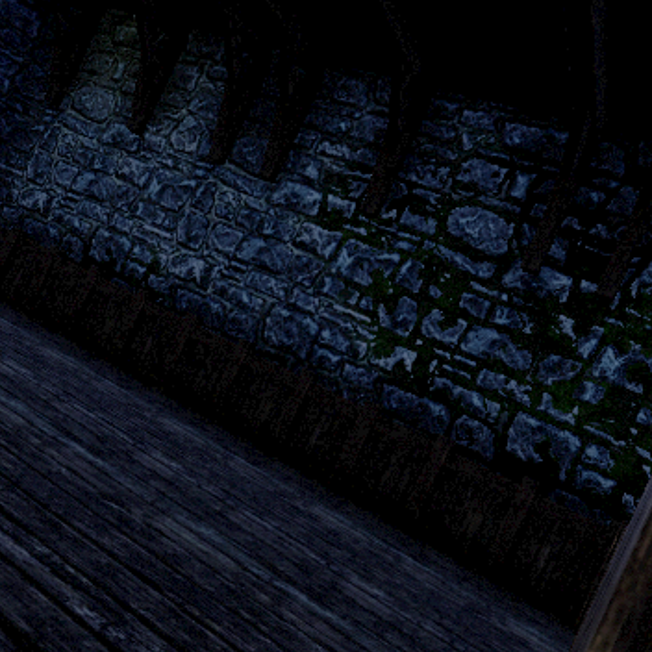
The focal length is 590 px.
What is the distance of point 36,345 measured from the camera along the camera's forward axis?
24.4 ft

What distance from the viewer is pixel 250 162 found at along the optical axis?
8.88 meters

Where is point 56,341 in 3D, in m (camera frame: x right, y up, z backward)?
(-3.46, -0.24, -8.30)

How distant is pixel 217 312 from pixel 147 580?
5788mm

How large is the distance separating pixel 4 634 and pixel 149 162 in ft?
28.1

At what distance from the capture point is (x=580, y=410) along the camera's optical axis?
603 cm

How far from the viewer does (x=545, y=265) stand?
21.7 ft

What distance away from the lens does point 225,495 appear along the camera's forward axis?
4713 millimetres

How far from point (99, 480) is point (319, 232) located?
490 cm

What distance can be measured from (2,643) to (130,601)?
0.63 metres

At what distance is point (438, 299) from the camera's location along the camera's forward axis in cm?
709

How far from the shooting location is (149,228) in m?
9.42

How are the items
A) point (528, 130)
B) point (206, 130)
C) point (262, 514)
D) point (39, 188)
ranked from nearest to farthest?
point (262, 514), point (528, 130), point (206, 130), point (39, 188)

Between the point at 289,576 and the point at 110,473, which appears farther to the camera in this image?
the point at 110,473

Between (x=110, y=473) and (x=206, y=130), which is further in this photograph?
(x=206, y=130)

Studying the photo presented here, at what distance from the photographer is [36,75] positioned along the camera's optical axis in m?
11.3

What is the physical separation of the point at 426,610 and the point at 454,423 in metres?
2.88

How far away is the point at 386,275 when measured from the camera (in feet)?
24.6

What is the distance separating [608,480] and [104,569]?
494 cm

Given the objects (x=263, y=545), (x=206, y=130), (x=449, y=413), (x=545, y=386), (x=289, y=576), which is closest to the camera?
(x=289, y=576)

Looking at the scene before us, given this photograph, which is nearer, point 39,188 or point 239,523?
point 239,523

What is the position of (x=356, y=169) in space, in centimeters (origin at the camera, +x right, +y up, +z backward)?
(45, 205, -807)

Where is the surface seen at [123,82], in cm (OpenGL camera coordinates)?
(-316, 386, -1044)
